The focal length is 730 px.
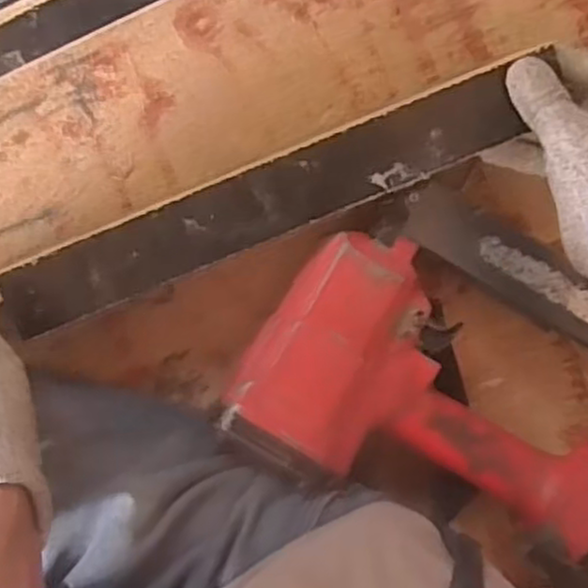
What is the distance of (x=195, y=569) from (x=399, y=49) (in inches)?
14.09

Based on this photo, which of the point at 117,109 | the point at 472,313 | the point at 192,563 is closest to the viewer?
the point at 192,563

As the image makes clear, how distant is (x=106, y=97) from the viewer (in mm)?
483

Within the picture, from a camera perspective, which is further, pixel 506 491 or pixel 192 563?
pixel 506 491

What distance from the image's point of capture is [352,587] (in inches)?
16.50

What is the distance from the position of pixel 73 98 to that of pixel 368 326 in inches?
9.89

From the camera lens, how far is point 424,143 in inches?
17.96

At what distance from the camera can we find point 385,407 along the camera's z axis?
485 millimetres

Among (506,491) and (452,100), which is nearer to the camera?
(452,100)

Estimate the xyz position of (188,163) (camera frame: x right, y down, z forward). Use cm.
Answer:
(-7.5, -9.2, 50.3)

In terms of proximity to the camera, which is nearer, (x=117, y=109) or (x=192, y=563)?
(x=192, y=563)

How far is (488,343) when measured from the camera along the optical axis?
0.554 meters

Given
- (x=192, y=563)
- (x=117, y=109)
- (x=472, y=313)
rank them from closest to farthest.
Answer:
(x=192, y=563)
(x=117, y=109)
(x=472, y=313)

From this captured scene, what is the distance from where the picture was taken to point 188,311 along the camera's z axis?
0.520m

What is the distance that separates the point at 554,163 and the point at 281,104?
0.185 metres

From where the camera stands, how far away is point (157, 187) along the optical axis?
503mm

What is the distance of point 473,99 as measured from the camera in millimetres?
452

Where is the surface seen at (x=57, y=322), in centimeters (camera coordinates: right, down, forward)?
(-15.5, 1.8, 46.7)

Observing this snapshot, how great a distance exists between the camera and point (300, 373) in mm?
457

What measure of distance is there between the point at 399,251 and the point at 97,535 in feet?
0.834

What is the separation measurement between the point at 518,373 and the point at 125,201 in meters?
0.313

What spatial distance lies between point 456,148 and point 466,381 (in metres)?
0.178

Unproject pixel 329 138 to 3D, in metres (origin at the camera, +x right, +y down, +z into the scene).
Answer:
(0.021, -0.096, 0.446)
